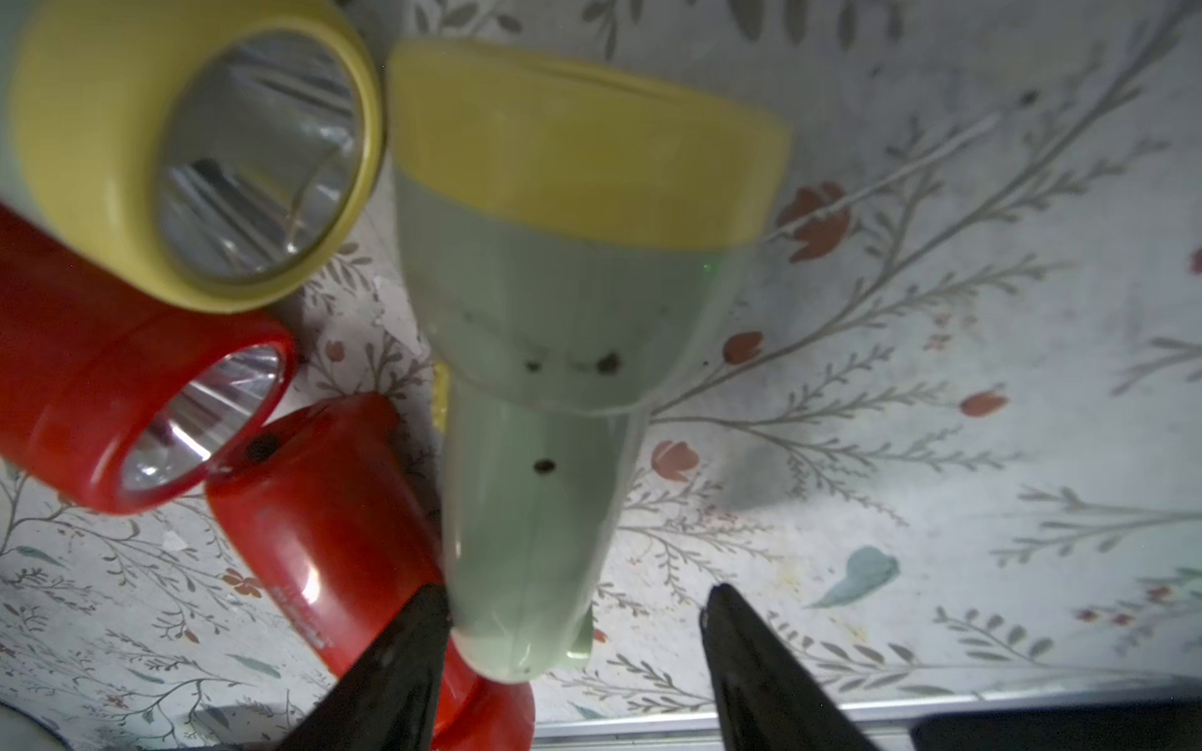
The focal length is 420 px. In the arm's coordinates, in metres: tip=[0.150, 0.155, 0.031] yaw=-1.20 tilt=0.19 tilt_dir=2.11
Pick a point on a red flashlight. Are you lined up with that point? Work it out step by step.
Red flashlight: pixel (135, 384)
Spot straight below the gripper: (585, 608)
Offset right in the picture: about -0.076 m
Offset up in the picture: about 0.052 m
Picture right, in the arm's axes = (cos(yaw), sin(yaw)) = (cos(-1.20), sin(-1.20)) = (0.362, -0.932)
Picture up, in the arm's axes = (-sin(yaw), cos(yaw)) = (0.932, 0.362)
Move = offset right * picture right + offset up * picture up = -0.076 * (0.362, -0.932) + 0.052 * (0.932, 0.362) = (0.021, 0.090) m
Target = tip + move = (0.150, 0.155) + (0.021, 0.090) = (0.171, 0.245) m
Distance to move = sqrt(0.021^2 + 0.090^2) = 0.092 m
Lined up (within 0.02 m)? 0.092 >= 0.02, so no
